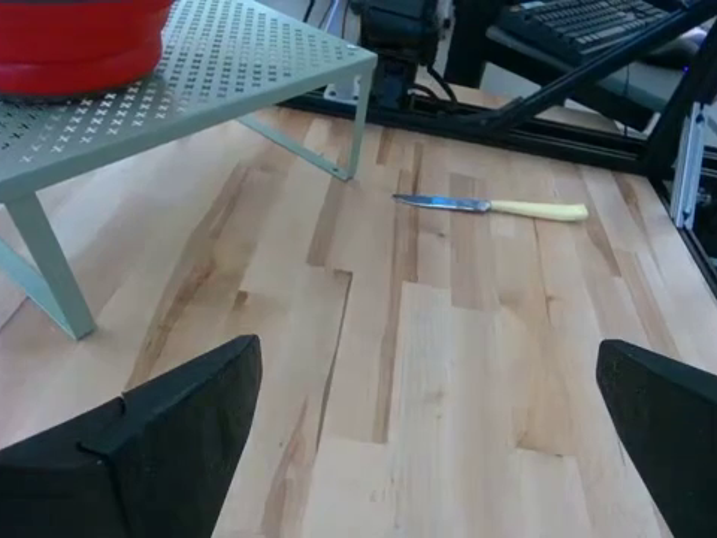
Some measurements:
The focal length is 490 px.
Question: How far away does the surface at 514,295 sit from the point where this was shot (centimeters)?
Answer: 42.7 cm.

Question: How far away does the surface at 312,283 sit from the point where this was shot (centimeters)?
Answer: 40.8 cm.

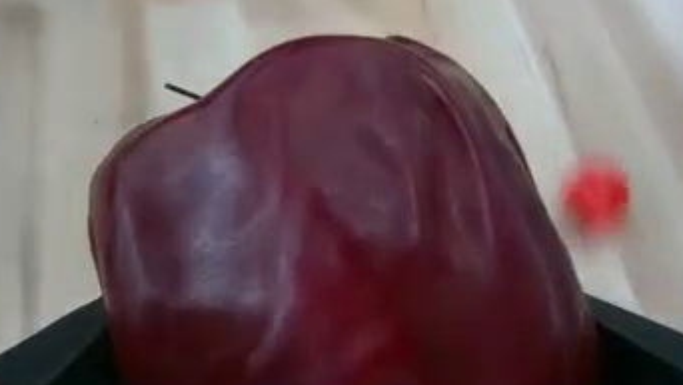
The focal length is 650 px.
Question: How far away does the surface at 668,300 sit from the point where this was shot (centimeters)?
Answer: 25.4 cm.

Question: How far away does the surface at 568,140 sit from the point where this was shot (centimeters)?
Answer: 28.4 cm.

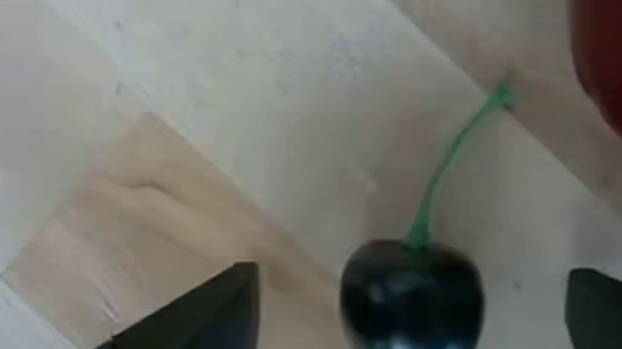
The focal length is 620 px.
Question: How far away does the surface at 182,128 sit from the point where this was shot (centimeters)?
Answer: 11.4 cm.

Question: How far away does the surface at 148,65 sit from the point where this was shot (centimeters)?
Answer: 11.4 cm.

